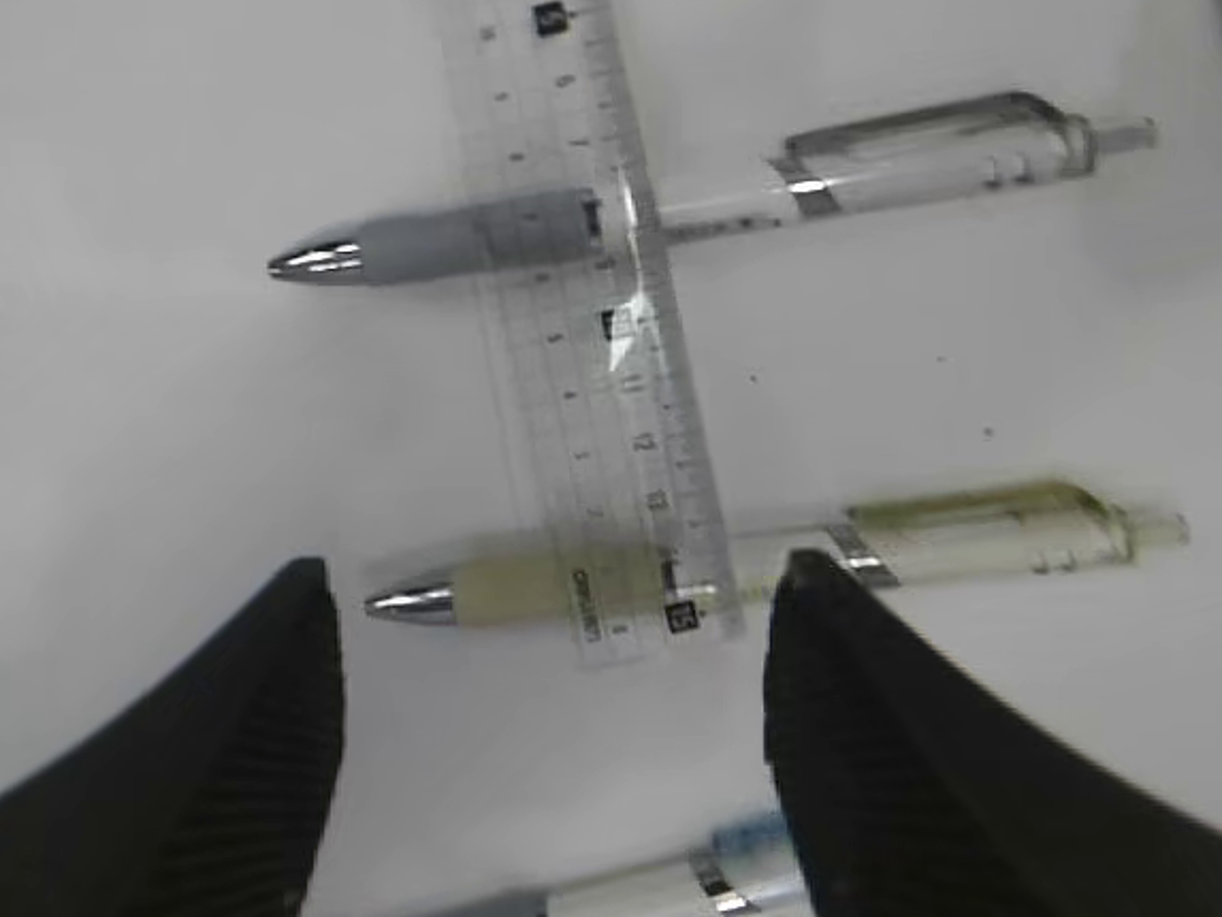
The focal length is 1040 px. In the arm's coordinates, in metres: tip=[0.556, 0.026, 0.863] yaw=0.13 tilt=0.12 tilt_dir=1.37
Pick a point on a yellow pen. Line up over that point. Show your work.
Yellow pen: at (939, 527)
Going straight down, the gripper lands at: (530, 398)
Error right in the image: about 0.074 m
Error up in the image: about -0.026 m
Image right, in the arm's axes = (cos(yaw), sin(yaw)) = (cos(0.13), sin(0.13)) = (0.992, 0.130)
Image up, in the arm's axes = (-sin(yaw), cos(yaw)) = (-0.130, 0.992)
Move = error right * image right + error up * image up = 0.074 * (0.992, 0.130) + (-0.026) * (-0.130, 0.992) = (0.077, -0.016) m
Target = tip + move = (0.556, 0.026) + (0.077, -0.016) = (0.633, 0.010) m
Distance to move = sqrt(0.077^2 + (-0.016)^2) = 0.079 m
Lined up to begin with (within 0.02 m)? 0.079 >= 0.02, so no
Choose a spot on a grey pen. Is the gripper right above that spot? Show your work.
Grey pen: at (472, 237)
Going straight down, the gripper lands at: (530, 398)
Error right in the image: about -0.010 m
Error up in the image: about 0.026 m
Image right, in the arm's axes = (cos(yaw), sin(yaw)) = (cos(0.13), sin(0.13)) = (0.992, 0.130)
Image up, in the arm's axes = (-sin(yaw), cos(yaw)) = (-0.130, 0.992)
Move = error right * image right + error up * image up = -0.010 * (0.992, 0.130) + 0.026 * (-0.130, 0.992) = (-0.013, 0.024) m
Target = tip + move = (0.556, 0.026) + (-0.013, 0.024) = (0.543, 0.050) m
Distance to move = sqrt((-0.013)^2 + 0.024^2) = 0.027 m
Lined up (within 0.02 m)? 0.027 >= 0.02, so no
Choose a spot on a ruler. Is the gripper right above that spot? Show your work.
Ruler: at (557, 214)
Going straight down, the gripper lands at: (530, 398)
Error right in the image: about 0.005 m
Error up in the image: about 0.031 m
Image right, in the arm's axes = (cos(yaw), sin(yaw)) = (cos(0.13), sin(0.13)) = (0.992, 0.130)
Image up, in the arm's axes = (-sin(yaw), cos(yaw)) = (-0.130, 0.992)
Move = error right * image right + error up * image up = 0.005 * (0.992, 0.130) + 0.031 * (-0.130, 0.992) = (0.001, 0.031) m
Target = tip + move = (0.556, 0.026) + (0.001, 0.031) = (0.557, 0.057) m
Distance to move = sqrt(0.001^2 + 0.031^2) = 0.031 m
Lined up (within 0.02 m)? 0.031 >= 0.02, so no
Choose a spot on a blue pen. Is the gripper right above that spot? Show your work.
Blue pen: at (728, 879)
Going straight down, the gripper lands at: (530, 398)
Error right in the image: about 0.038 m
Error up in the image: about -0.096 m
Image right, in the arm's axes = (cos(yaw), sin(yaw)) = (cos(0.13), sin(0.13)) = (0.992, 0.130)
Image up, in the arm's axes = (-sin(yaw), cos(yaw)) = (-0.130, 0.992)
Move = error right * image right + error up * image up = 0.038 * (0.992, 0.130) + (-0.096) * (-0.130, 0.992) = (0.050, -0.090) m
Target = tip + move = (0.556, 0.026) + (0.050, -0.090) = (0.606, -0.064) m
Distance to move = sqrt(0.050^2 + (-0.090)^2) = 0.103 m
Lined up (within 0.02 m)? 0.103 >= 0.02, so no
